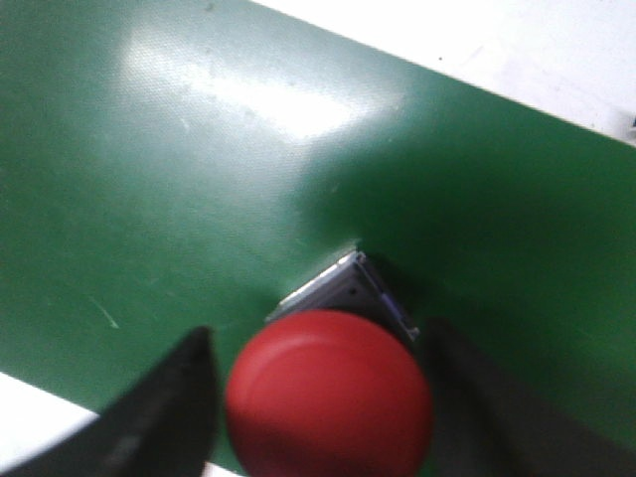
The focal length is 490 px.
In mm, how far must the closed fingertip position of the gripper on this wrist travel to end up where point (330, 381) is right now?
23

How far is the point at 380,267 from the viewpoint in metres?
0.16

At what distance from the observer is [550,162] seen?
151 millimetres

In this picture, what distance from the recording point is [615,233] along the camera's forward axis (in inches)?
5.96

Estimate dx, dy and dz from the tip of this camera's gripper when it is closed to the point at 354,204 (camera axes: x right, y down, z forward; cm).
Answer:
(1.0, -3.9, 4.1)

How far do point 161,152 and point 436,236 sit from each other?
9.3 centimetres

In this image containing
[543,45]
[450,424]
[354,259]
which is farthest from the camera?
[543,45]

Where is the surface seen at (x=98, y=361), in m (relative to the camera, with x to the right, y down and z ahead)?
(-0.074, 0.046, 0.170)

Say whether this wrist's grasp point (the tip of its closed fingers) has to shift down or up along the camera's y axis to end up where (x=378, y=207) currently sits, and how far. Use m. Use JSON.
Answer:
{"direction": "up", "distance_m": 0.038}

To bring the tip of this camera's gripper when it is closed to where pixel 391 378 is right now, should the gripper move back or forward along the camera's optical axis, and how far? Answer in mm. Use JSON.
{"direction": "back", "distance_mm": 21}

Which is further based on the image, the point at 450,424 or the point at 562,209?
the point at 562,209

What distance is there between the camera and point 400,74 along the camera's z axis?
5.99 inches

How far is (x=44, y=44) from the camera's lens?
16.1cm

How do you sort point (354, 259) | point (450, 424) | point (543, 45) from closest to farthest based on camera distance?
point (450, 424) → point (354, 259) → point (543, 45)

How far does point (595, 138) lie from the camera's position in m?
0.15

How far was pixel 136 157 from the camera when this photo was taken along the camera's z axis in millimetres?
162

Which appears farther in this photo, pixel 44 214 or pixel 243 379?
pixel 44 214

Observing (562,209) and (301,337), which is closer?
(301,337)

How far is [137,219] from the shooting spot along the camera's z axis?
16.4 centimetres

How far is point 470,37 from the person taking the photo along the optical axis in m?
0.22

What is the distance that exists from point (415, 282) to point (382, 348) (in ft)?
0.21

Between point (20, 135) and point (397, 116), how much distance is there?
0.12 meters

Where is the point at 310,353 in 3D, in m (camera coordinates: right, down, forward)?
(-0.001, 0.024, 0.095)

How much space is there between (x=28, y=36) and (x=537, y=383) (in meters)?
0.20

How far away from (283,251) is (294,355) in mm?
68

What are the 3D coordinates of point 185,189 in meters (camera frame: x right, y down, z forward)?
(-0.043, -0.012, 0.161)

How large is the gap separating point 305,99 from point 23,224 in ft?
0.34
